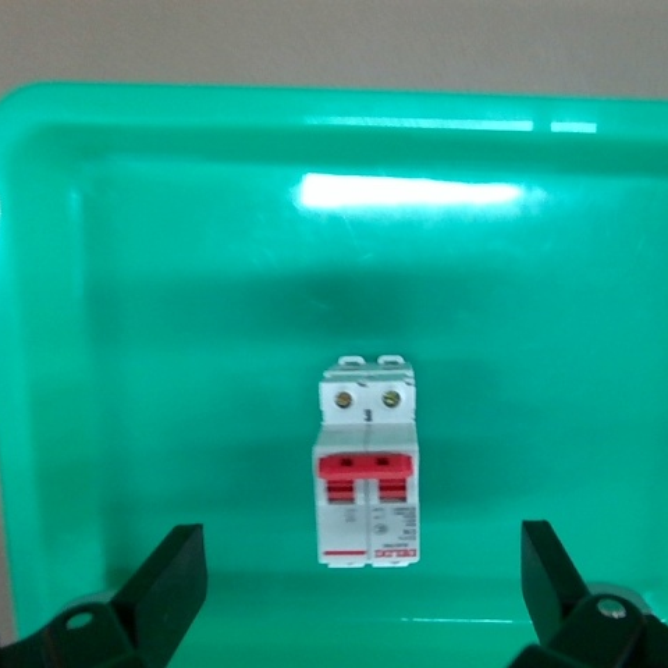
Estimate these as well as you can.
Pulling the green tray near (594, 274) toward the side edge of the photo it's closest to: left or right?
=> Right.
Would turning the camera right swing it away from or toward the green tray near (594, 274)?
=> Toward.
